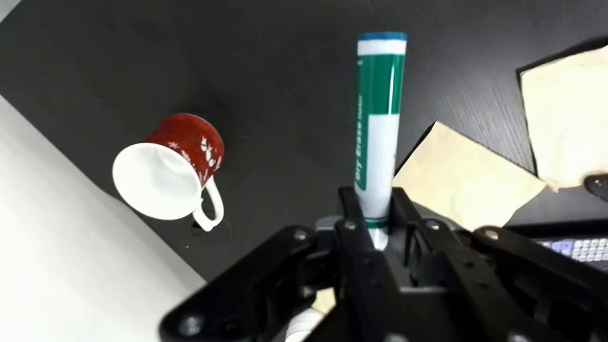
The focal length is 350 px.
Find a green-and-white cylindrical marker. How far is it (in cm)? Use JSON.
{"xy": [379, 135], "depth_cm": 14.1}
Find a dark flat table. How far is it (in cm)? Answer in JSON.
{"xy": [285, 90], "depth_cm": 40.4}
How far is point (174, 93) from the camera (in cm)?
41.5
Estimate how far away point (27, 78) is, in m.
0.418
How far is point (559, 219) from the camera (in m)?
0.471
